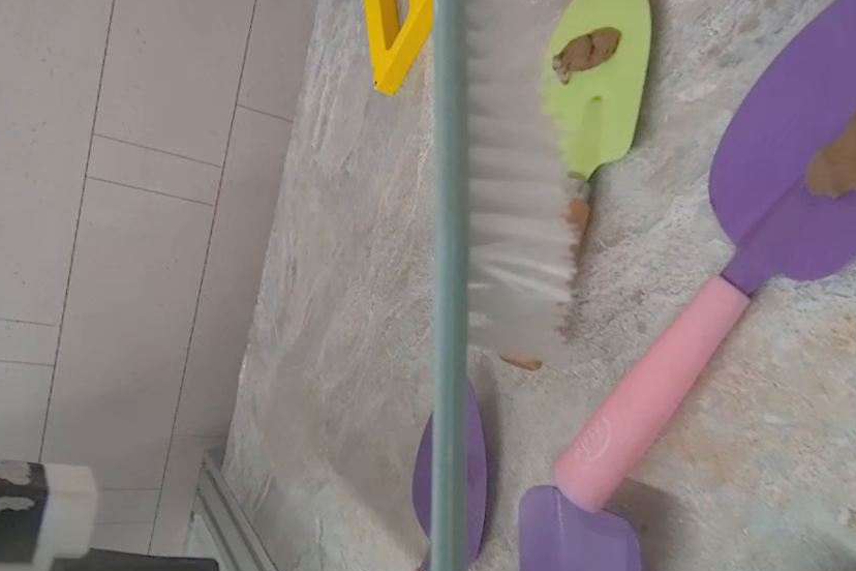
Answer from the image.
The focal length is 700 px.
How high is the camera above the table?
25.5 cm
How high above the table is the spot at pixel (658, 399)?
2.3 cm
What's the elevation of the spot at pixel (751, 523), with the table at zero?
0.0 cm
